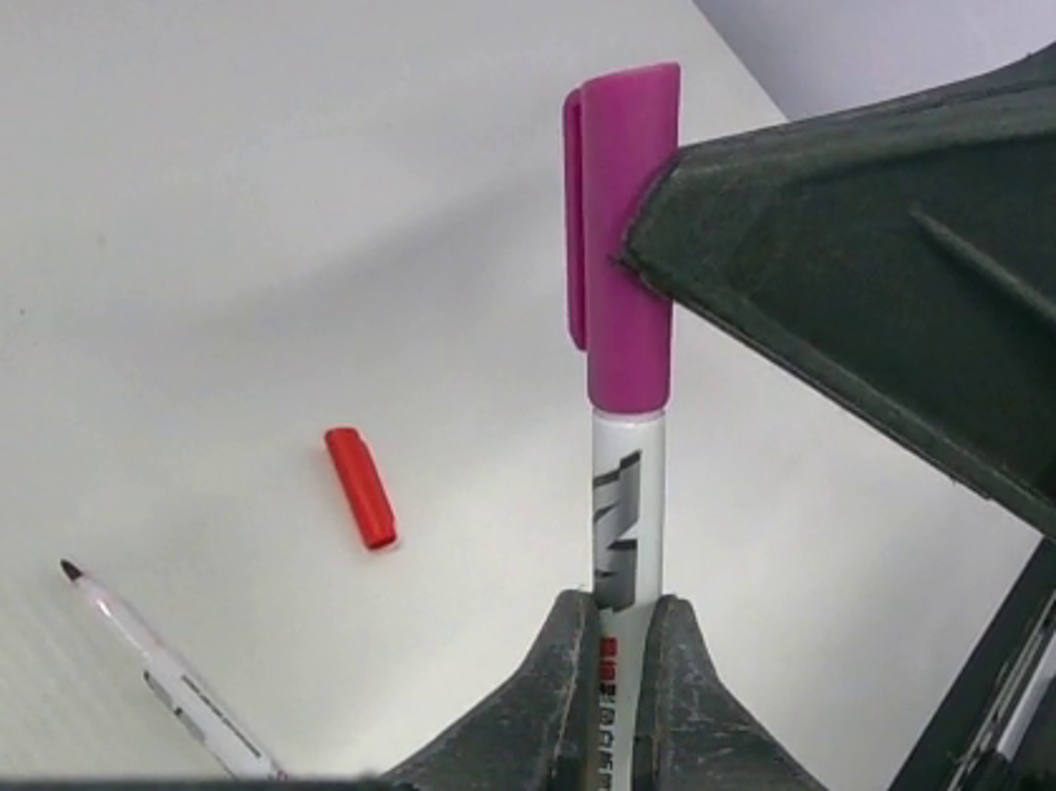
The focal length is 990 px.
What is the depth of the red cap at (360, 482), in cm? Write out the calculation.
Actual span ≈ 4.4 cm
Endpoints: (340, 427), (385, 548)
Apparent span = √((385 - 340)² + (548 - 427)²) = 129 px
Distance from the camera = focal length · actual span / apparent span = 990 · 4.4 / 129 = 33.8 cm
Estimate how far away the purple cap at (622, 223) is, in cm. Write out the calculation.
Actual span ≈ 4.1 cm
Endpoints: (622, 71), (622, 419)
Apparent span = 419 - 71 = 348 px
Distance from the camera = focal length · actual span / apparent span = 990 · 4.1 / 348 = 11.7 cm
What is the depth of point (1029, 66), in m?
0.139
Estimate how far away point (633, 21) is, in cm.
56.7
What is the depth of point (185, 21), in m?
0.379
